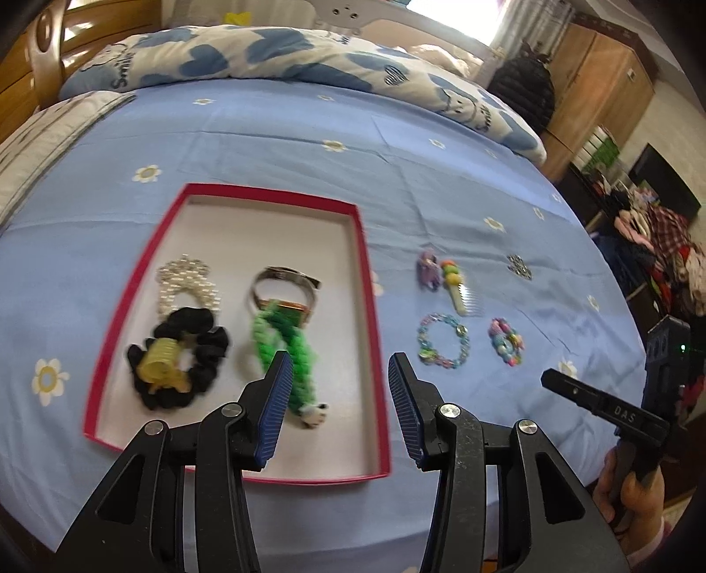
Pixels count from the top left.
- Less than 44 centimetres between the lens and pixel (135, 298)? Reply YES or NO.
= YES.
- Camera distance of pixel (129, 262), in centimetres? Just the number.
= 21.6
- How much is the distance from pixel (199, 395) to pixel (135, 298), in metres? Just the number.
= 0.104
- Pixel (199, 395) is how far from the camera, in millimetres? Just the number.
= 172
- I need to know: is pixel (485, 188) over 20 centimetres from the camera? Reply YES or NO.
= YES.
